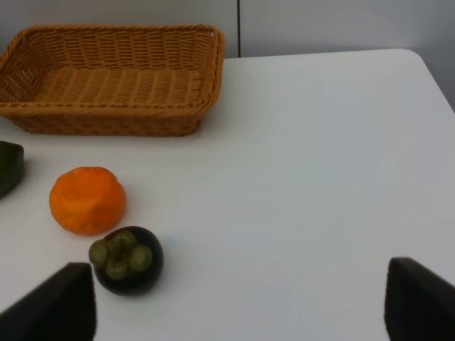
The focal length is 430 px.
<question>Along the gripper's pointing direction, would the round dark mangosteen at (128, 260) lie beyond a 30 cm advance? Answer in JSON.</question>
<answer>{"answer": false}</answer>
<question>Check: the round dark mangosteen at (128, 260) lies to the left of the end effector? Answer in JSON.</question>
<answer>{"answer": true}</answer>
